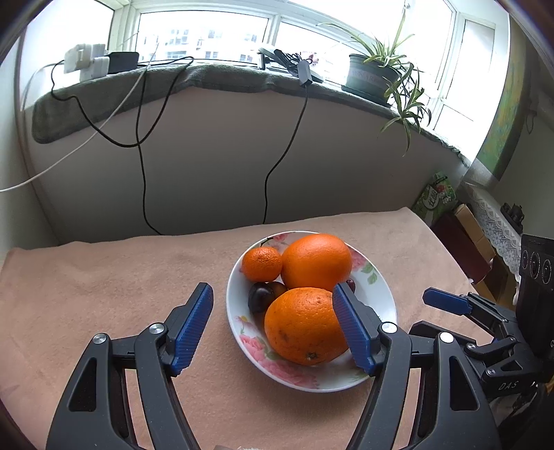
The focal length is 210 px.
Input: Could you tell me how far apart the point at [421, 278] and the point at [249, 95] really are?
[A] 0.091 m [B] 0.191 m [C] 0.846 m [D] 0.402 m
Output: D
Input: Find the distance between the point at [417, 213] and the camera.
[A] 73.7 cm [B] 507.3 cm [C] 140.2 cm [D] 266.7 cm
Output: A
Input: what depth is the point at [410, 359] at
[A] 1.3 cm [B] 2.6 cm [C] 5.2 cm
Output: C
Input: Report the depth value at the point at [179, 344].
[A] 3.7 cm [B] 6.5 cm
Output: B
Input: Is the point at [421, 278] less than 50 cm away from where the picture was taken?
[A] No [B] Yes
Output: B
